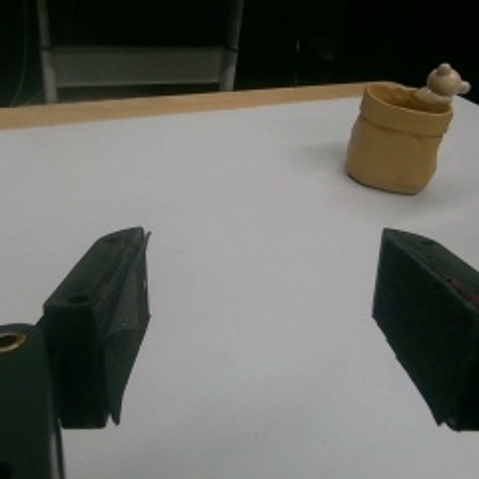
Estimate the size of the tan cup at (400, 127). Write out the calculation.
Physical size ≈ 9.6 cm
Edges: (382, 188), (412, 88)
Apparent size = √((412 - 382)² + (188 - 88)²) = 104 px
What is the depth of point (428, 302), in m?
0.081
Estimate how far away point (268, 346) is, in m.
0.242
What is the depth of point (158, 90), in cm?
181.6
